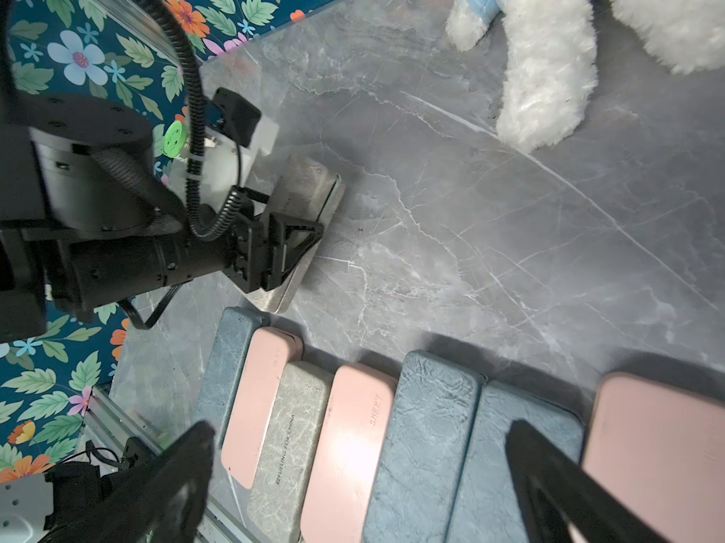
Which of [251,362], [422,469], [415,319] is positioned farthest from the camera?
[251,362]

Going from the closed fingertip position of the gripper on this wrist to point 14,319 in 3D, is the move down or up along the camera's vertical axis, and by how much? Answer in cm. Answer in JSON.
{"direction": "up", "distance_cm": 2.4}

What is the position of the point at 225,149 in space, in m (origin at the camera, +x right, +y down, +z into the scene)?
(-0.108, -0.090, 0.233)

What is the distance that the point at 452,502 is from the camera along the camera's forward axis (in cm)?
24.0

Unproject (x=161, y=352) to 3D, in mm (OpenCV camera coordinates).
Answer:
(-373, 140, 546)

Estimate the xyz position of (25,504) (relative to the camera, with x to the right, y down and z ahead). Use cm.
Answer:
(-39.1, 25.1, 33.7)

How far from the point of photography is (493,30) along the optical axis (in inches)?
12.91

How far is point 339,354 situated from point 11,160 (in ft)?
0.955

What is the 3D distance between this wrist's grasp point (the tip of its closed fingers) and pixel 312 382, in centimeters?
23.8

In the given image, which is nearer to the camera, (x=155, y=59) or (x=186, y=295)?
(x=186, y=295)

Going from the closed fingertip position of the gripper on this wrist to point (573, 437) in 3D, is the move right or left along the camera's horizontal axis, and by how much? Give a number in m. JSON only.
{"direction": "right", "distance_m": 0.145}

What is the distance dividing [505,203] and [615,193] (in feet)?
0.253

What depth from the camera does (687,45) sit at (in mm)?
209

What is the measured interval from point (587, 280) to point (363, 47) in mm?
392

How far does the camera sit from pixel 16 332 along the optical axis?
0.161 meters

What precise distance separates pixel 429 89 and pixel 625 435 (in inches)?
13.60

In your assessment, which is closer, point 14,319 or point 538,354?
point 14,319

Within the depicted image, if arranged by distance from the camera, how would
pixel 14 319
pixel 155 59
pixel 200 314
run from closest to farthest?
pixel 14 319, pixel 200 314, pixel 155 59

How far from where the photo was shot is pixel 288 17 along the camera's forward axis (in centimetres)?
52.3

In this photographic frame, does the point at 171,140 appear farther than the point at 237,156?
Yes

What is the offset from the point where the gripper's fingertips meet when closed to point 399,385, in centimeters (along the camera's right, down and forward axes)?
(3.7, 4.6, 17.9)

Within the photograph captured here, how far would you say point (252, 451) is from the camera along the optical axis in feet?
1.148

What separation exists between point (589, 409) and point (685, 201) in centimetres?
15.6

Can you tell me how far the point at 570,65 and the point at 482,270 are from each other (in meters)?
0.160

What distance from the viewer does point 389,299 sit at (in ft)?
1.083

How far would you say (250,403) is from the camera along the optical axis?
365 millimetres

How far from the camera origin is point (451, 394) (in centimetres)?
25.4
